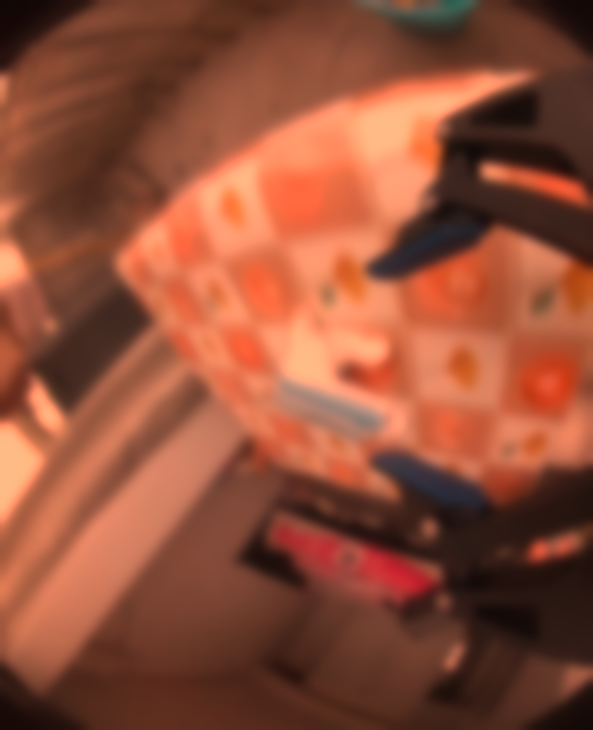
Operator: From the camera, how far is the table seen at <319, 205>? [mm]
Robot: 202
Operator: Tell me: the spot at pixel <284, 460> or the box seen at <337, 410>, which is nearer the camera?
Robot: box seen at <337, 410>
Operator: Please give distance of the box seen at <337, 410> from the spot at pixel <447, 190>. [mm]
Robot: 276
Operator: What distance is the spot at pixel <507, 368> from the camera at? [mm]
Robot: 208
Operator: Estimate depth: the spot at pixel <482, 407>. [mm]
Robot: 251
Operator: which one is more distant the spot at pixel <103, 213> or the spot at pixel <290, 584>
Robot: spot at pixel <290, 584>
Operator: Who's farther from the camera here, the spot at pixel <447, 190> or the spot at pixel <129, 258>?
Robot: spot at pixel <129, 258>
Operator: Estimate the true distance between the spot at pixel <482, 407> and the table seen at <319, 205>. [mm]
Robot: 254
